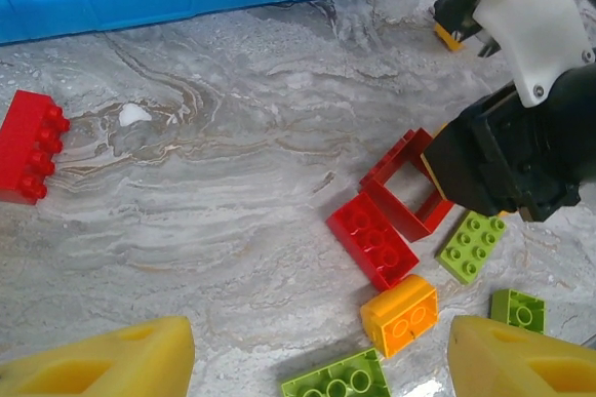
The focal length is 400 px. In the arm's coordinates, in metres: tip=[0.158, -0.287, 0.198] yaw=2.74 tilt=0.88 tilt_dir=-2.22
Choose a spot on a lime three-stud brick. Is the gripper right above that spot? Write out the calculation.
Lime three-stud brick: at (335, 392)
Going straight down, the gripper lands at: (240, 349)
Offset right in the picture ≈ 0.057 m
Offset up in the picture ≈ -0.025 m
Picture right, in the arm's axes = (cos(yaw), sin(yaw)) = (cos(2.74), sin(2.74)) = (-0.920, 0.391)
Picture up, in the arm's axes = (-sin(yaw), cos(yaw)) = (-0.391, -0.920)
Move = offset right * picture right + offset up * picture up = 0.057 * (-0.920, 0.391) + (-0.025) * (-0.391, -0.920) = (-0.043, 0.045) m
New position = tip + move = (0.158, -0.287) + (-0.043, 0.045) = (0.115, -0.242) m
Distance to move = sqrt((-0.043)^2 + 0.045^2) = 0.062 m
Lined up (within 0.02 m)? 0.062 >= 0.02, so no
